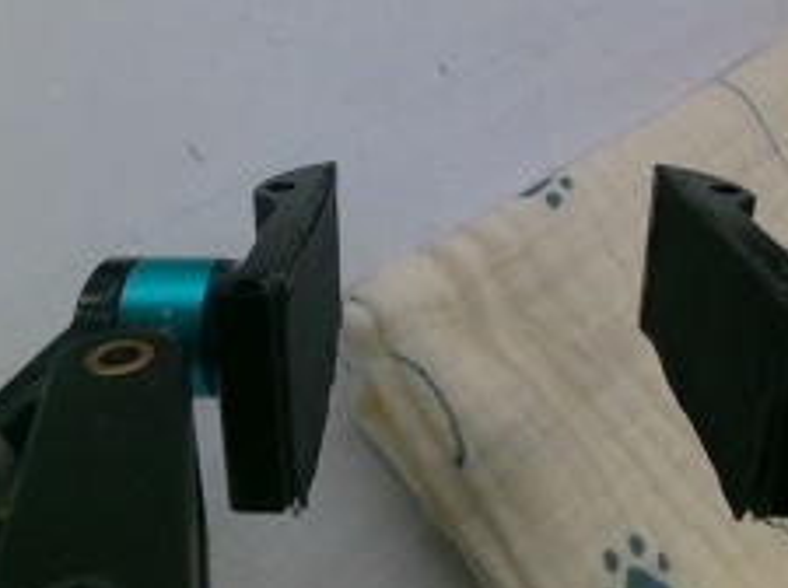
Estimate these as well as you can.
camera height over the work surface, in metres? 0.14 m
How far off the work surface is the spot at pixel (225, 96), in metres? 0.00 m
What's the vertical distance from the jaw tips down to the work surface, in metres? 0.04 m
